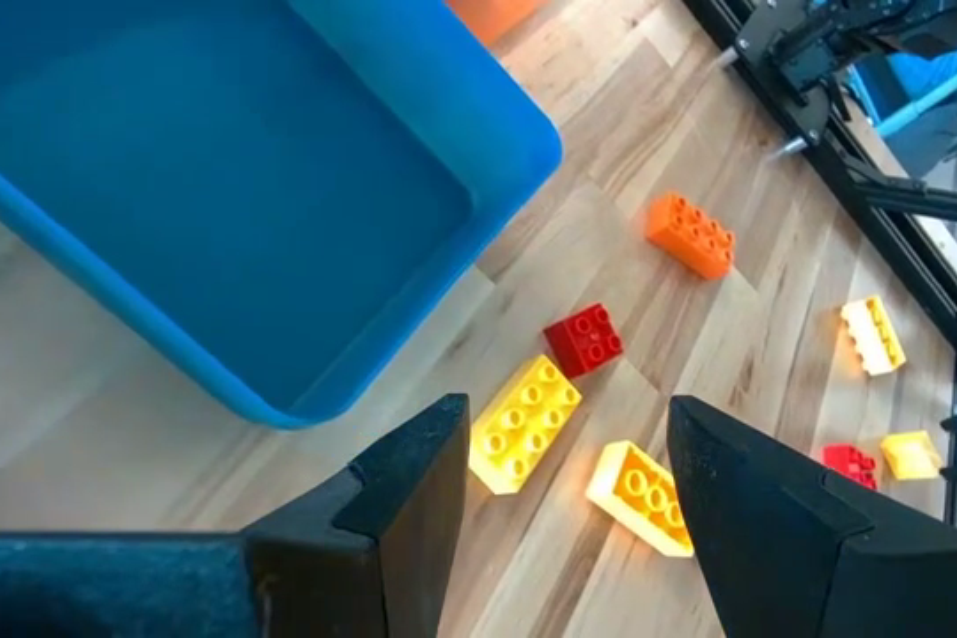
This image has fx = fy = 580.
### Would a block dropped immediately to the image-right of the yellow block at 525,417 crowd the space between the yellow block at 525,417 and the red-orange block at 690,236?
Yes.

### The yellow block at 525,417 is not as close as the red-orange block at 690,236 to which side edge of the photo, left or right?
Right.

